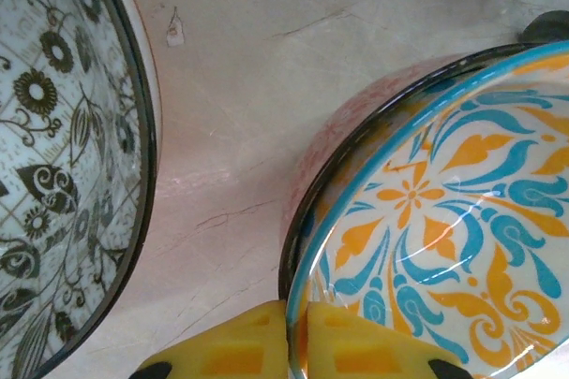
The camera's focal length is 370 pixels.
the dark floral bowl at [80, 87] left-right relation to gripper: left
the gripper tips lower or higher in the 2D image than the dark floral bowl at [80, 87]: lower
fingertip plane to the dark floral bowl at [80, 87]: 0.7 inches
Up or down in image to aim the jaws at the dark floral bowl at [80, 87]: up
